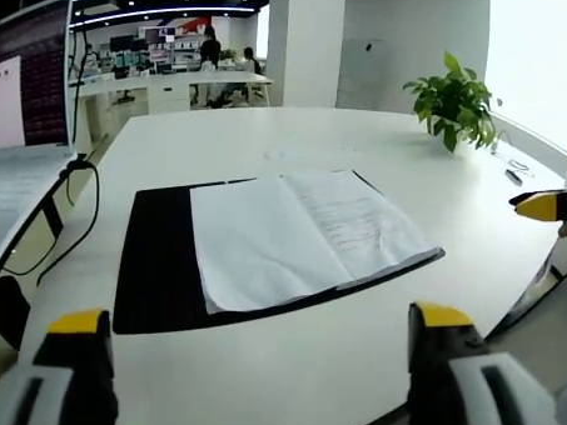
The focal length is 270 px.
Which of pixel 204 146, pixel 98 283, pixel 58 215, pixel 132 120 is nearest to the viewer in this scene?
pixel 98 283

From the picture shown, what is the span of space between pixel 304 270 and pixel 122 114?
4.601m

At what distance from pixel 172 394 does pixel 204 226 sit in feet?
0.858

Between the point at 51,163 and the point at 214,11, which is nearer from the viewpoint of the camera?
the point at 51,163

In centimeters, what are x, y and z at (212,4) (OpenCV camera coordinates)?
(-167.8, -520.0, 489.7)

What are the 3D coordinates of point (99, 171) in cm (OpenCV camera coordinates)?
(-44.9, -9.3, 52.7)

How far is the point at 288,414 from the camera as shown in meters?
0.189

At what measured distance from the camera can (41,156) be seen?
0.843ft

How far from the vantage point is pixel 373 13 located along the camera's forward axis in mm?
2684

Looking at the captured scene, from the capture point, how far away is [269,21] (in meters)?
2.669

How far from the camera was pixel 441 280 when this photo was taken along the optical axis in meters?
0.339

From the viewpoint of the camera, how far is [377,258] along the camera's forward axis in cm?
35.7

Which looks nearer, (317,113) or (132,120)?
(132,120)

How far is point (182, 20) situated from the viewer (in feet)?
16.433

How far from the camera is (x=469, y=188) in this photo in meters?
0.625

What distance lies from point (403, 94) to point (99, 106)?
3642mm

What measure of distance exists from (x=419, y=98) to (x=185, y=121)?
0.930m

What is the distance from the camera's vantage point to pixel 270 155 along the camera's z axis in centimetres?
66.6

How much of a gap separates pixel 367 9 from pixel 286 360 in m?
4.076

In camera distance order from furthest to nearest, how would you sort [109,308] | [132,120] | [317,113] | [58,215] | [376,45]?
[376,45], [317,113], [132,120], [58,215], [109,308]

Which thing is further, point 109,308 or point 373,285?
point 373,285

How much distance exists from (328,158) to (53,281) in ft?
2.170

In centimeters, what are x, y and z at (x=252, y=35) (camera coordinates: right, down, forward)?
(-73.2, -461.3, 573.7)
